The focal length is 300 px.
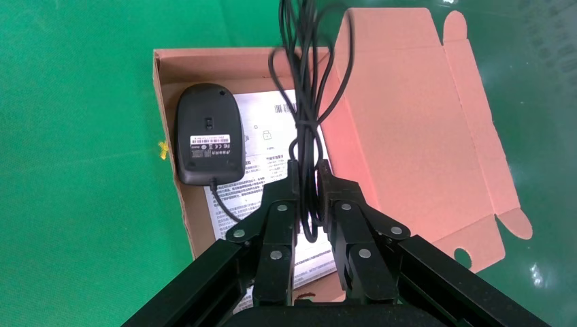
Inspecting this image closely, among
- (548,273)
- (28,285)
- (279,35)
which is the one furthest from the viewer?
(548,273)

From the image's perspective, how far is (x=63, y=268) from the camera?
22.5 centimetres

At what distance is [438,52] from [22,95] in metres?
0.45

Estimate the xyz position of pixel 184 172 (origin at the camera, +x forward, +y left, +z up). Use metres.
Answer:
(0.259, 0.093, -0.005)

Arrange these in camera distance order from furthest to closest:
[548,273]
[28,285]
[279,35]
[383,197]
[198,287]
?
1. [548,273]
2. [279,35]
3. [383,197]
4. [28,285]
5. [198,287]

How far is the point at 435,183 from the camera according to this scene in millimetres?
343

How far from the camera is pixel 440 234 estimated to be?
1.095 ft

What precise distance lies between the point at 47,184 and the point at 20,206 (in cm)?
2.2

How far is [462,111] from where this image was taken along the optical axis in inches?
15.20

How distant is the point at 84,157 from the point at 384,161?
0.928 ft

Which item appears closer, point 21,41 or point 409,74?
point 21,41

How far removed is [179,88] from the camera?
0.29 m

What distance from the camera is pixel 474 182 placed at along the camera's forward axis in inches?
14.60

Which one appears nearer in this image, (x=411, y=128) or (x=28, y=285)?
(x=28, y=285)

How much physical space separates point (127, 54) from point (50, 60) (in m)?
0.06

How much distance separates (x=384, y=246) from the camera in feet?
0.33

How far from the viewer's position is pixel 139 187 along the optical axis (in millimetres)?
261

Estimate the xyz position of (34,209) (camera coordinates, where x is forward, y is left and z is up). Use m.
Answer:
(0.225, 0.196, -0.033)

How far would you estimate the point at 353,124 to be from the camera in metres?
0.31

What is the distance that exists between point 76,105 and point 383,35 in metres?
0.33

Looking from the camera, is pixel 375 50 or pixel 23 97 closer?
pixel 23 97

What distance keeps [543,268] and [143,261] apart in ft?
1.91

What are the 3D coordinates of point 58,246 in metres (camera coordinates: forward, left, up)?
(0.227, 0.179, -0.062)
